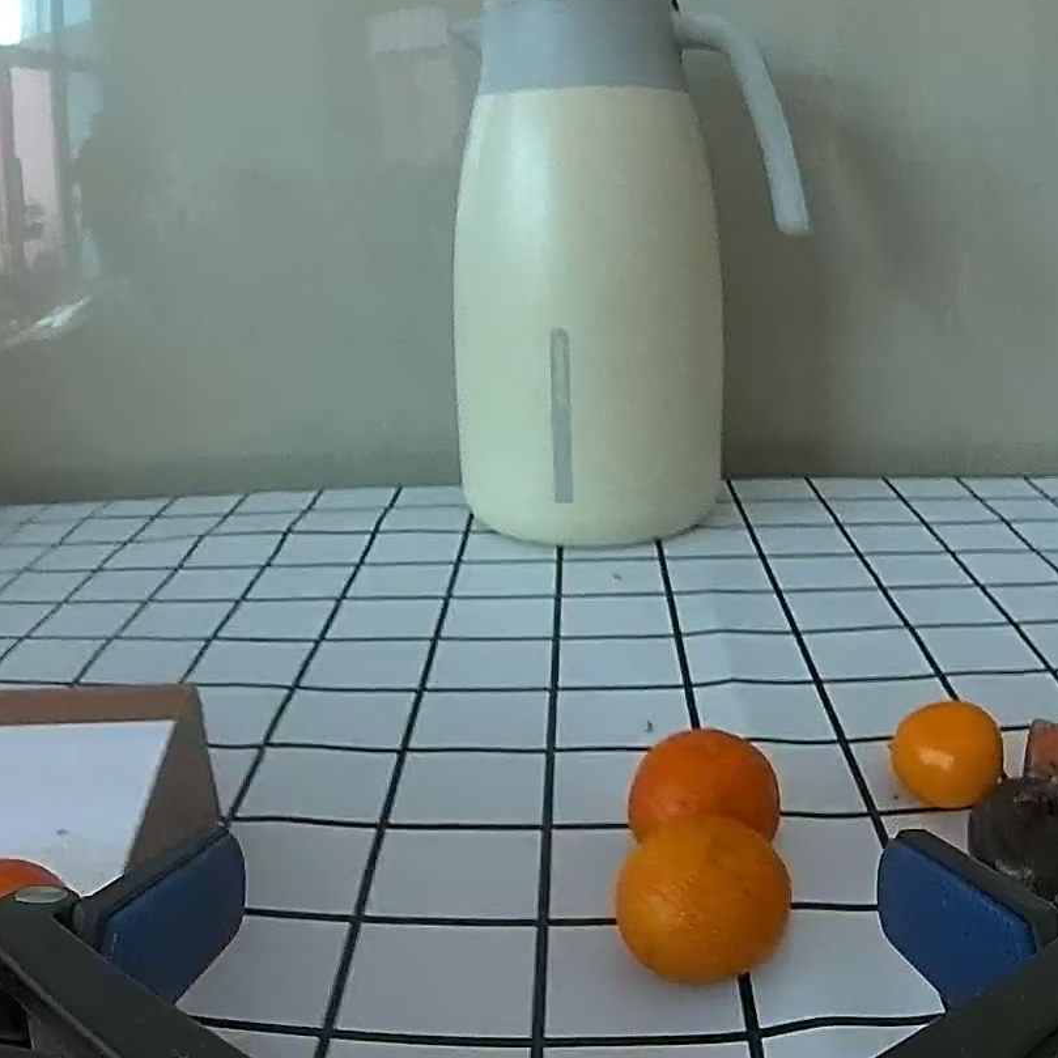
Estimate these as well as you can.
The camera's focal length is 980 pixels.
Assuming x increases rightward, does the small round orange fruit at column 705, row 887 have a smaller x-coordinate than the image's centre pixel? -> no
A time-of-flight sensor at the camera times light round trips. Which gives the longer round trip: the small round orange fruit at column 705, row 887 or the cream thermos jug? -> the cream thermos jug
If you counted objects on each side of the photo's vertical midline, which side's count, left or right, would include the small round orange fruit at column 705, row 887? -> right
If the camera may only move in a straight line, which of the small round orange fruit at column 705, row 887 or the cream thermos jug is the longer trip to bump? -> the cream thermos jug
